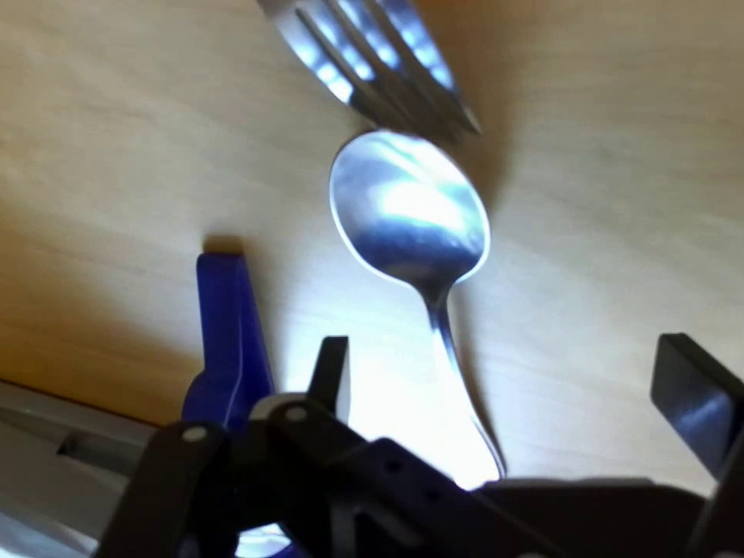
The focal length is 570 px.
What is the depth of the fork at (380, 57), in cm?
12.6
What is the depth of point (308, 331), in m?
0.21
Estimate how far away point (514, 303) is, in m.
0.19
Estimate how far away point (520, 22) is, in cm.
12.9
